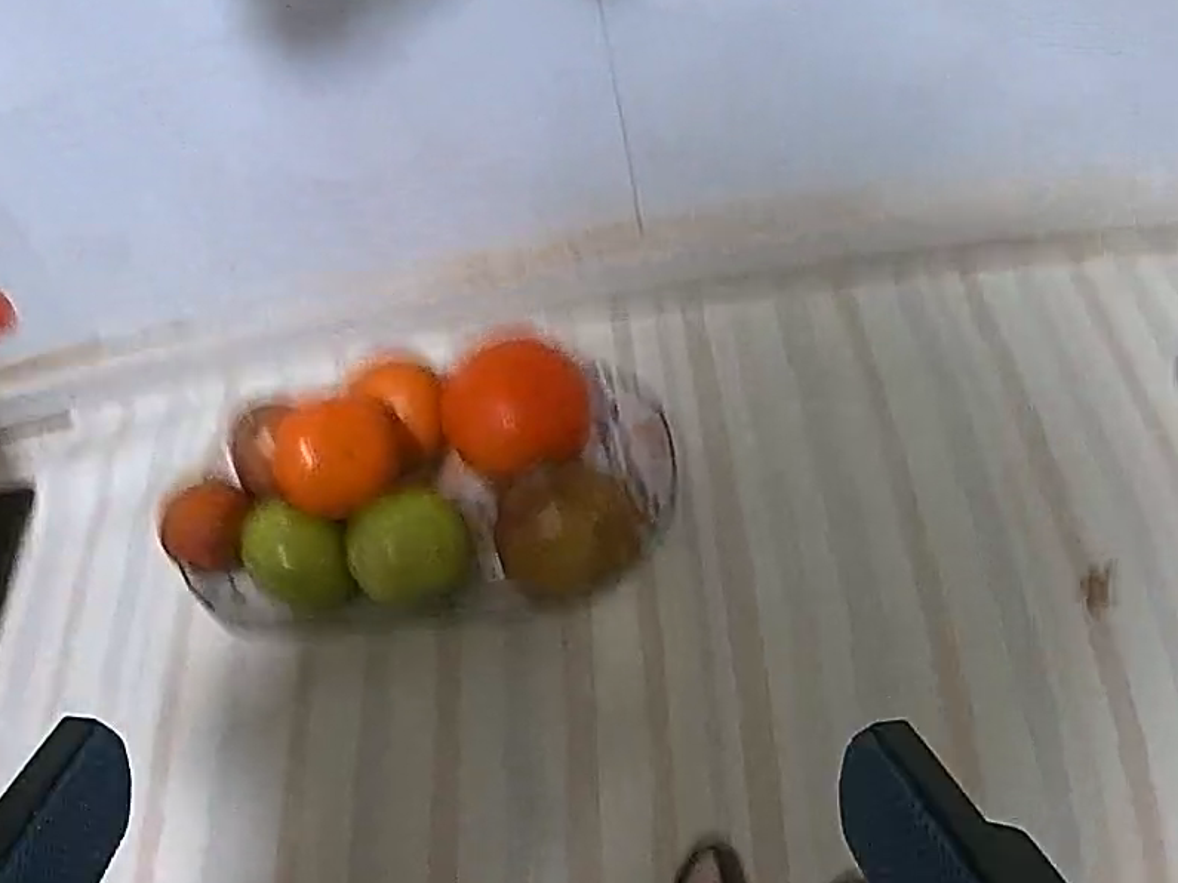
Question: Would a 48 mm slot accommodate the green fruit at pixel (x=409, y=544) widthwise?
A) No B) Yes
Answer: A

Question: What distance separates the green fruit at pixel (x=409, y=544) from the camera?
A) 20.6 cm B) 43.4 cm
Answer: B

